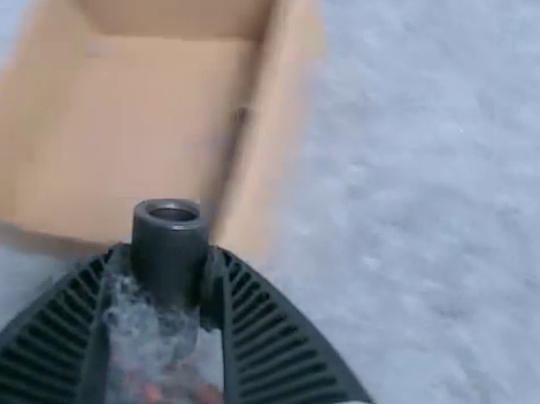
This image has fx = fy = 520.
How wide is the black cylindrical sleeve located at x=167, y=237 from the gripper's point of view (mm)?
17
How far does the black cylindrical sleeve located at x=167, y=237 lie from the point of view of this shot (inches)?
4.3
